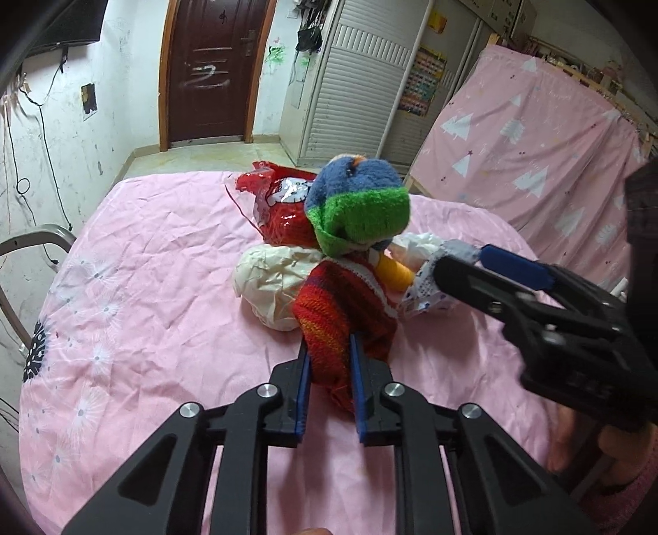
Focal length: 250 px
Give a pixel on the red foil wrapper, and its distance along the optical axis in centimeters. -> (x=280, y=206), 14 cm
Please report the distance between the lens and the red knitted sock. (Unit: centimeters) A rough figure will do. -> Around 11 cm.
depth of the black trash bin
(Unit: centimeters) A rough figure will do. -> No black trash bin in this image.
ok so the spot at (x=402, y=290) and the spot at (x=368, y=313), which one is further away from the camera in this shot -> The spot at (x=402, y=290).
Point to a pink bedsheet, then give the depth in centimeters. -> (x=136, y=264), 14 cm
